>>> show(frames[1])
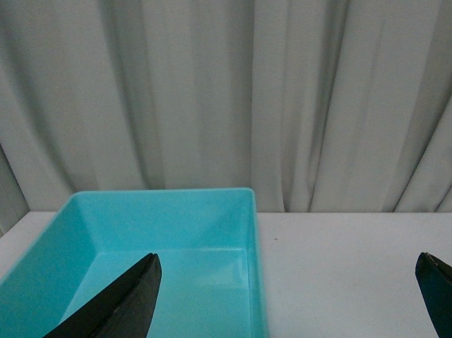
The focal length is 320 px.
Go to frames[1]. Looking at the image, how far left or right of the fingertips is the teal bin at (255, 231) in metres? For the teal bin at (255, 231): 0.008 m to the left.
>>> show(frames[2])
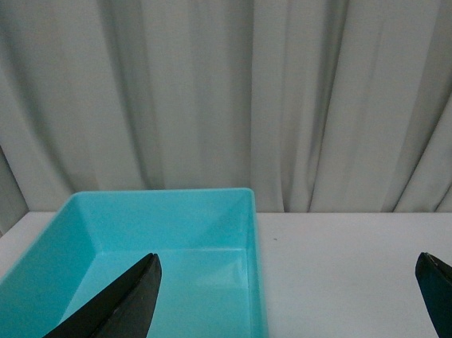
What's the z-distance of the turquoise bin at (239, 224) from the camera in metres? It's 0.463 m away.
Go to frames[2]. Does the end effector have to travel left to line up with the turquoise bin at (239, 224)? yes
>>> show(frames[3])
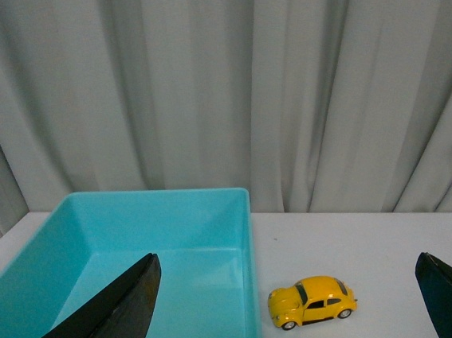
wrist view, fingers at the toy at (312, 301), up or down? In the picture, down.
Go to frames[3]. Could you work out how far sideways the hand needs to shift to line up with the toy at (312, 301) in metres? Maybe 0.056 m to the right.
